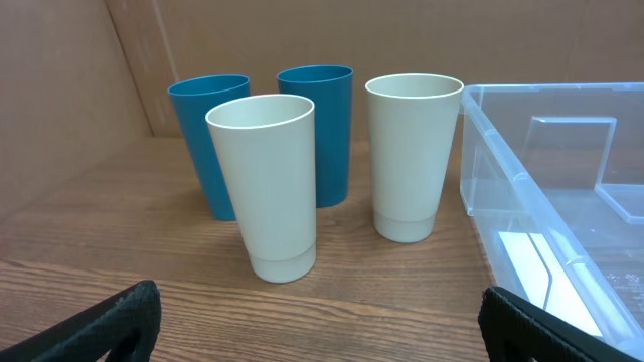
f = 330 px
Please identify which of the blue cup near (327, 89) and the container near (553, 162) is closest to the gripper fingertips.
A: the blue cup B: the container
A
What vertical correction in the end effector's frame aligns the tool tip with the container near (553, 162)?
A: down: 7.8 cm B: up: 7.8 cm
A
